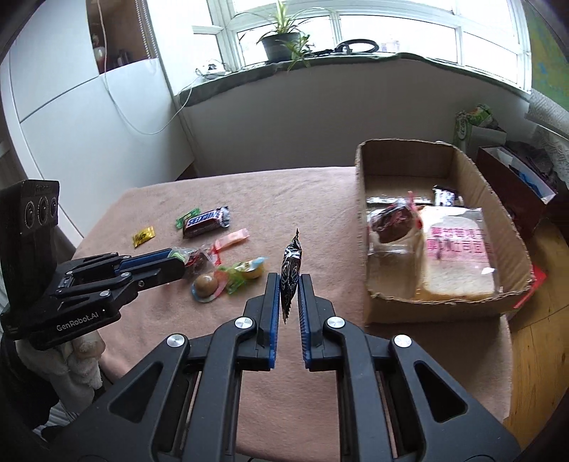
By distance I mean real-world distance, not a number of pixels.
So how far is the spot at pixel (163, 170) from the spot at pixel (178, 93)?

33.6 cm

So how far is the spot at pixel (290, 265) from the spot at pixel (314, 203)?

20.4 cm

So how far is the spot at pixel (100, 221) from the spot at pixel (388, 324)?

67.6 cm

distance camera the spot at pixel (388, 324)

16.8 cm

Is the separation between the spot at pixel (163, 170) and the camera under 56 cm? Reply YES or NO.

NO

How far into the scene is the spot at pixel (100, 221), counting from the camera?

44.7 cm

